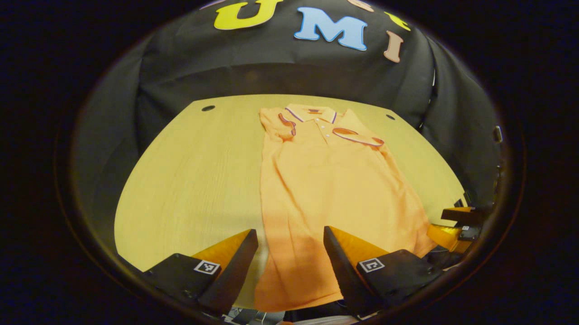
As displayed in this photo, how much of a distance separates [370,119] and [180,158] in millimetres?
696

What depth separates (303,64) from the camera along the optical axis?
524mm

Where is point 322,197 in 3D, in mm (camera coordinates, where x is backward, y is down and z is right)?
(-235, 62, 55)

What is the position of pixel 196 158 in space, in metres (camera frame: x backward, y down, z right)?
(-0.285, -0.020, -0.215)

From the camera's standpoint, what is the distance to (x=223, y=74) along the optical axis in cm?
52.5

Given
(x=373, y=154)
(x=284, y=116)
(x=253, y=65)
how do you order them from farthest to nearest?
(x=253, y=65) → (x=284, y=116) → (x=373, y=154)

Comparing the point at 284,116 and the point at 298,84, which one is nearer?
the point at 284,116

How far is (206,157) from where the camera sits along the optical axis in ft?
0.946

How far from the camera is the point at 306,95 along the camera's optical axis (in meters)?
0.662

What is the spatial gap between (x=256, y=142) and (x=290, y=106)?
0.254 metres

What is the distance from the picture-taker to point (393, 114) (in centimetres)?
66.5

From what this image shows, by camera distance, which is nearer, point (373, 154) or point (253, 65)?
point (373, 154)

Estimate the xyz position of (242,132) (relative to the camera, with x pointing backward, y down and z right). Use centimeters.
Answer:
(-36.6, -10.1, -12.9)

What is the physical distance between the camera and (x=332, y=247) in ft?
0.337

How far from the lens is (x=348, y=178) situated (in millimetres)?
269

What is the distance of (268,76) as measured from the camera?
22.35 inches

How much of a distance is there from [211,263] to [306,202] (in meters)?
0.181

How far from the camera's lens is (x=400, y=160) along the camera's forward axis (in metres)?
0.337

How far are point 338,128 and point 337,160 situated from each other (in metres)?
0.139

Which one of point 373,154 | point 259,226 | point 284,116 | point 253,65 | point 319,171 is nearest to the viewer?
point 259,226

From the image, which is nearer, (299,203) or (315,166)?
(299,203)

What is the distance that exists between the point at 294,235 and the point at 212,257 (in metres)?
0.134

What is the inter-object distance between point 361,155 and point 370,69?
2.141ft
